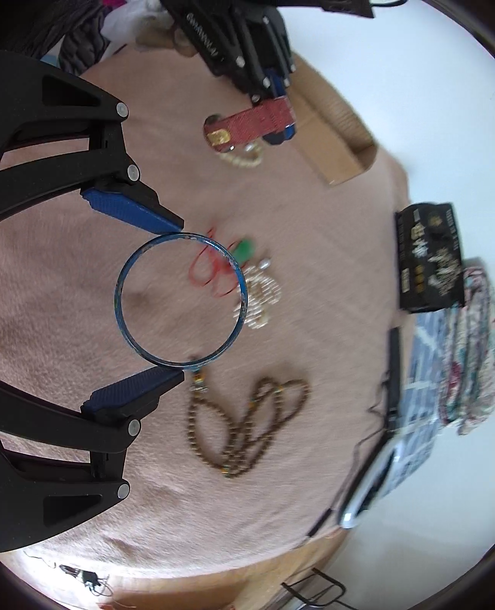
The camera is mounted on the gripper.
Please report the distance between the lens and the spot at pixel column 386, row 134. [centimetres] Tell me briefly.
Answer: I'd say 44.1 centimeters.
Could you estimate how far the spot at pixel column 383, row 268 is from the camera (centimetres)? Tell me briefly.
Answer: 37.4 centimeters from the camera.
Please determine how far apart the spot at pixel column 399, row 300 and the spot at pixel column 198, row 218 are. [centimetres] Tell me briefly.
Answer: Estimated: 41.8 centimeters.
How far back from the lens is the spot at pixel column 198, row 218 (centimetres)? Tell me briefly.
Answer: I'd estimate 20.0 centimeters.
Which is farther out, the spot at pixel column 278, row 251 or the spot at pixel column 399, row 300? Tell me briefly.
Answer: The spot at pixel column 399, row 300 is the farther one.
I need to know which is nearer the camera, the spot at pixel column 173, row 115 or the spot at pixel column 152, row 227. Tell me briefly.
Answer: The spot at pixel column 152, row 227, it seems.
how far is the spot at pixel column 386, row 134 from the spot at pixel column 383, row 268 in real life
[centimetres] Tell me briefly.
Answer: That's roughly 43.7 centimeters.
